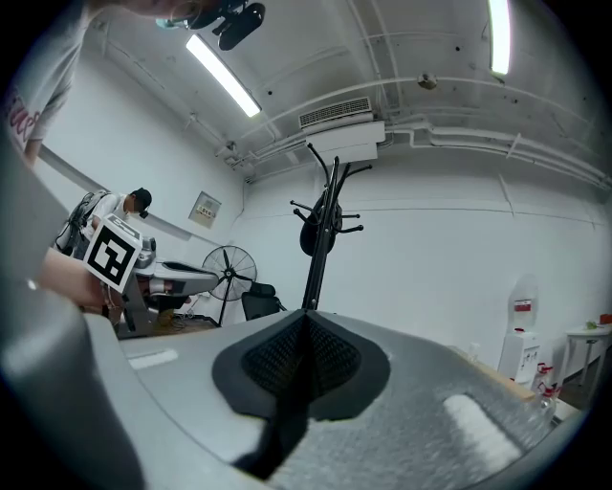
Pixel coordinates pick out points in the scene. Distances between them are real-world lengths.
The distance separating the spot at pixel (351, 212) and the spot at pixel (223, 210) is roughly 2.2 m.
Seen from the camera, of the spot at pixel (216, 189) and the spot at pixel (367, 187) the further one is the spot at pixel (216, 189).
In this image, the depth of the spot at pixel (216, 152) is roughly 2.1 m.
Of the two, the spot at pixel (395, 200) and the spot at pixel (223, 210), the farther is the spot at pixel (223, 210).
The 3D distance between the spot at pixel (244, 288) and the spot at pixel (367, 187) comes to 2.1 m.
